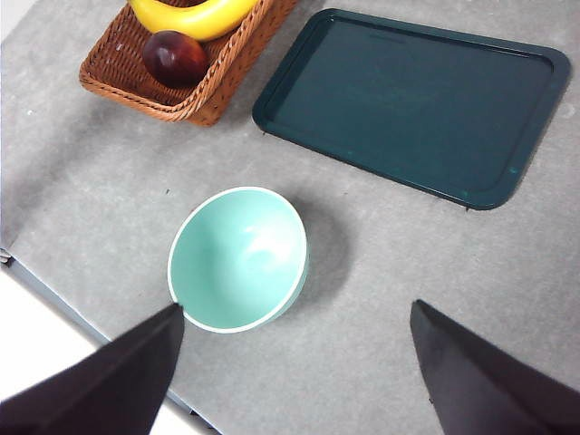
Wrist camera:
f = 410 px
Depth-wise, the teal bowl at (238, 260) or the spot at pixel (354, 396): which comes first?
the spot at pixel (354, 396)
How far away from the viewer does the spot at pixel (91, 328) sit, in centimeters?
40.8 centimeters
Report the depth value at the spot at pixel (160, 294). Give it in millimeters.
397 millimeters
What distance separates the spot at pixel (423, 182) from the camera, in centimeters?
34.9 centimeters
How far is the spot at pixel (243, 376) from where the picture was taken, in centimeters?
34.1 centimeters
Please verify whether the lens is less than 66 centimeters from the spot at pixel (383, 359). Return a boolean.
true
